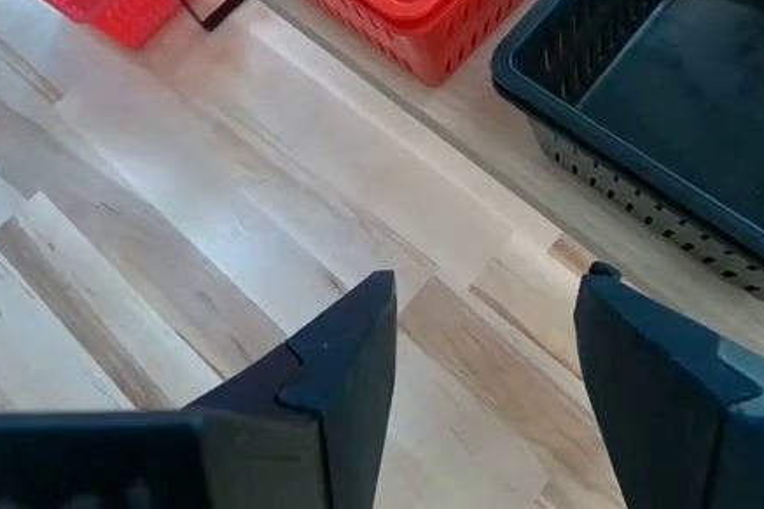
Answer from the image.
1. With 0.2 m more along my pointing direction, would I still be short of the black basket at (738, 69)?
Nope.
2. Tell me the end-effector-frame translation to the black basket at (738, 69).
Using the gripper's own axes, the move from the fingertips to the black basket at (738, 69) is 9.5 cm right, 2.8 cm up and 10.5 cm forward.
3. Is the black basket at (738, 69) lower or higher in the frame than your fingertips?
The black basket at (738, 69) is higher in the frame.
